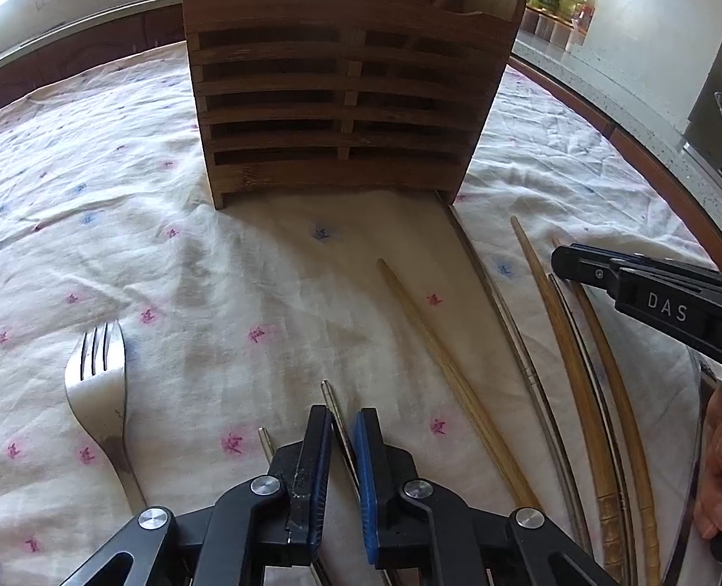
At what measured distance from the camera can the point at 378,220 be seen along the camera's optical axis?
190 mm

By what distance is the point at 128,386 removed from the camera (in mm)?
116

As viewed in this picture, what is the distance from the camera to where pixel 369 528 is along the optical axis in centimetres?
6.7

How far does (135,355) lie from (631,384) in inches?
9.44

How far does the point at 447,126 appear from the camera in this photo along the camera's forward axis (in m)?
0.173

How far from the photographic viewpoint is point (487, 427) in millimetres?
129

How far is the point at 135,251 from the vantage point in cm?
15.6

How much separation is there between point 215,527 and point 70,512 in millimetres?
85

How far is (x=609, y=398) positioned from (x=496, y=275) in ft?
0.288

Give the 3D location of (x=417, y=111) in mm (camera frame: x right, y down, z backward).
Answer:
(29, -90, -164)

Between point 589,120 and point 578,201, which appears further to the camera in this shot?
point 589,120

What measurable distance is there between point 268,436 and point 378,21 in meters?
0.169

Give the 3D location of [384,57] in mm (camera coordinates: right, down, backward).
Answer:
(12, -105, -138)

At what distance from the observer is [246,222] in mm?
177

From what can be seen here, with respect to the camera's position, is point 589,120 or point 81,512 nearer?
point 81,512

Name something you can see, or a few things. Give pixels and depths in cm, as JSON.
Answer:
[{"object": "slatted wooden utensil holder", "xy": [351, 87], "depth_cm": 14.8}, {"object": "fork", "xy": [100, 388], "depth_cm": 10.2}, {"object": "single wooden chopstick", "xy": [434, 347], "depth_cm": 14.8}, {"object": "thin metal chopstick", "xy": [329, 394], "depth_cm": 12.9}]

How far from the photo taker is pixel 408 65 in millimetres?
144

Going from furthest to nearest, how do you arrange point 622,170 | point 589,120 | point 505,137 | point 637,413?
point 589,120 → point 622,170 → point 505,137 → point 637,413
